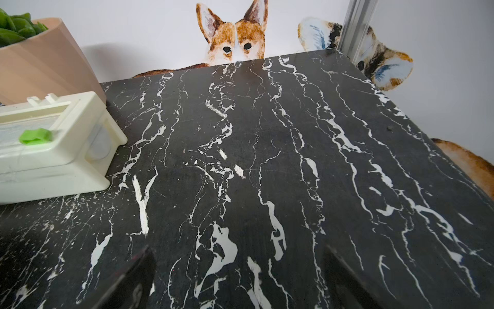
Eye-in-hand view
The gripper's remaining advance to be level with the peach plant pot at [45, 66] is 19.0 centimetres.
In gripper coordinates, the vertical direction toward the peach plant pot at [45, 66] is up.
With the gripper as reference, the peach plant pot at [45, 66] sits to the left.
